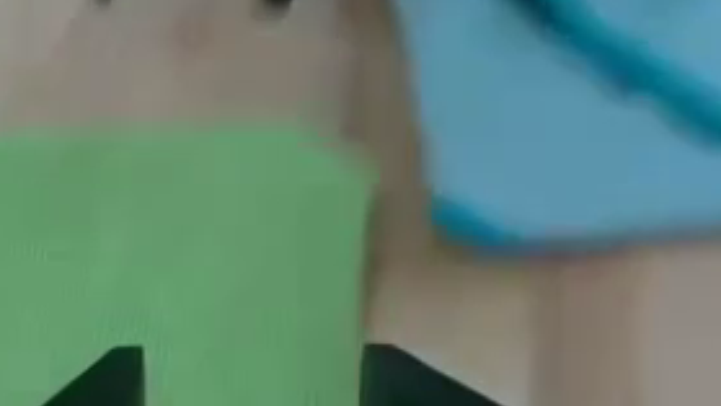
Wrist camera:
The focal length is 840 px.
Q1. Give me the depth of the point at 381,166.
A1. about 23.5 centimetres

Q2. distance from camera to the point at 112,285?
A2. about 21.7 centimetres

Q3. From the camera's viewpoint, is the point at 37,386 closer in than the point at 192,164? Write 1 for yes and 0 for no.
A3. 1

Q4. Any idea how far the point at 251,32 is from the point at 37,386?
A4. about 13.0 centimetres

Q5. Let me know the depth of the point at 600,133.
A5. about 22.5 centimetres

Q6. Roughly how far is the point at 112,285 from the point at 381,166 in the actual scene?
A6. about 8.0 centimetres

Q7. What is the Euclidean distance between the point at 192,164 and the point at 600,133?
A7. about 10.7 centimetres

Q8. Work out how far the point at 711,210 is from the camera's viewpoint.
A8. about 21.6 centimetres

